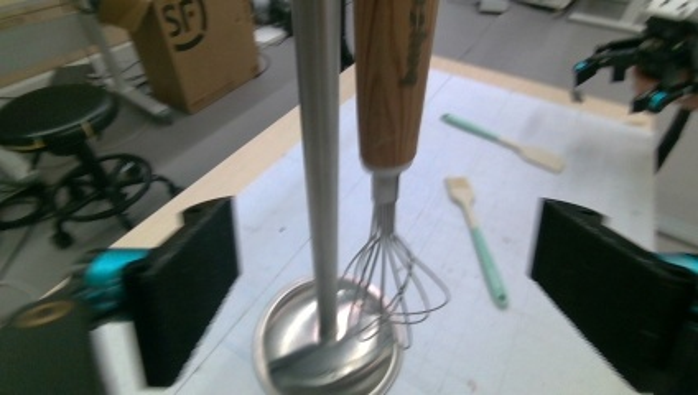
**Give me the difference in range between the surface at <437, 38> and the surface at <496, 283>, the first being farther. Round it.**
77 in.

**Where along the depth axis is the surface at <641, 117>, counting from the camera? Round it.**
26 in.

**Is the surface at <590, 163> or the surface at <506, 46> the nearer one?**
The surface at <590, 163>.

**What's the range from the camera to the surface at <270, 63>? Round it.**
83 in.

